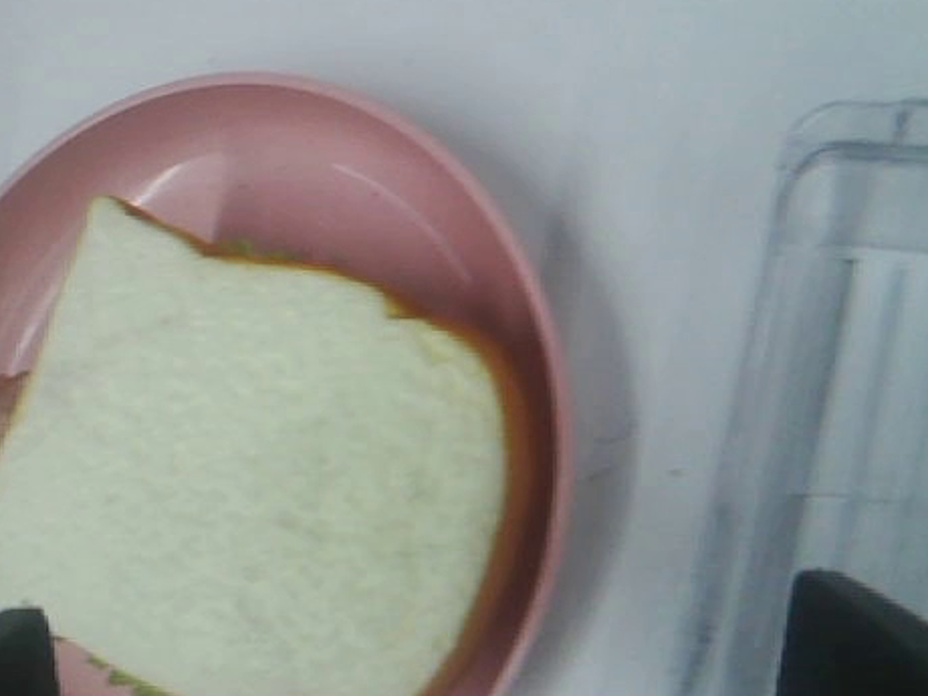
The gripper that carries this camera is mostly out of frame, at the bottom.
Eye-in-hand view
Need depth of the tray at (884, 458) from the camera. Roughly 9.1 inches from the viewpoint.
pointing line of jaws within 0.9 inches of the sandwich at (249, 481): no
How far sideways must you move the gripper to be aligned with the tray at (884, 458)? Close to 4.4 inches to the right.
